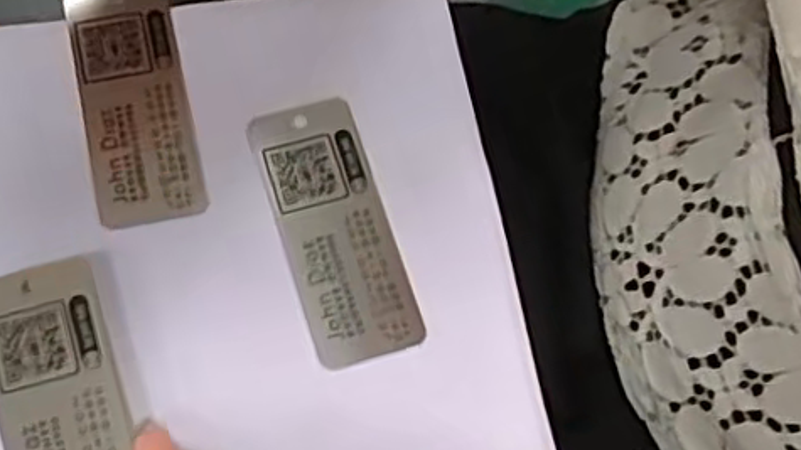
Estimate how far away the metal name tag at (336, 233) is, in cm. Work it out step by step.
Endpoints: (293, 108), (378, 359)
True size: about 6.8 cm
Size in pixels = sqrt((378 - 293)^2 + (359 - 108)^2) = 265 px
Focal length: about 950 px
Distance = focal length * true size / size in pixels = 950 * 6.8 / 265 = 24.4 cm
